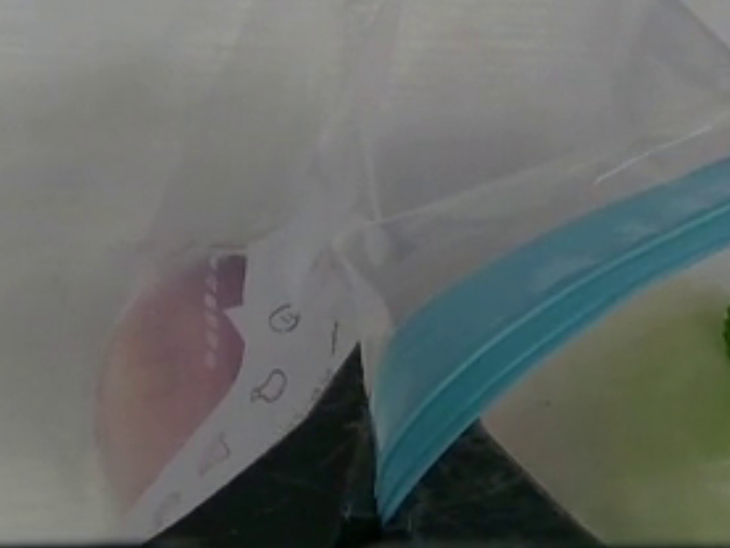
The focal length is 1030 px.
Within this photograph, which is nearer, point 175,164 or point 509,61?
point 175,164

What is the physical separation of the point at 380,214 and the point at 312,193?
0.068ft

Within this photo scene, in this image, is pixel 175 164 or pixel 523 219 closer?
pixel 175 164

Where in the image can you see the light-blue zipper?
[652,243]

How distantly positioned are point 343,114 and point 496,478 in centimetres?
20.9

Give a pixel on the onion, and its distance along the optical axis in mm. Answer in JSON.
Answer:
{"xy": [172, 378], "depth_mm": 272}

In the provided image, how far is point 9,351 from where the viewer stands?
27.2 cm

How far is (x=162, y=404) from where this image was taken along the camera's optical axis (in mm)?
273

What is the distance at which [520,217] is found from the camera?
0.302 m

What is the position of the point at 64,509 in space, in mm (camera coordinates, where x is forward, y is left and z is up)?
(282, 79, -63)

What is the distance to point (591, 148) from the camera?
0.315m

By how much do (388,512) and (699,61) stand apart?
10.87 inches

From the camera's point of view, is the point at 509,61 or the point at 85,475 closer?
the point at 85,475

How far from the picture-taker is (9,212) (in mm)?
267

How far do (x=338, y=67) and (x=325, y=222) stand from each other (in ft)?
0.143

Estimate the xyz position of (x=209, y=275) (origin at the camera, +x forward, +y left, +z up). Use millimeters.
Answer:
(279, 41, 0)

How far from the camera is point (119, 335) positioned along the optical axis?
27.9cm

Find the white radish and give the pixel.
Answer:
(652, 430)

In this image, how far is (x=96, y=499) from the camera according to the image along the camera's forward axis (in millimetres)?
284

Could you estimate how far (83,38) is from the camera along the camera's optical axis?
0.874 feet
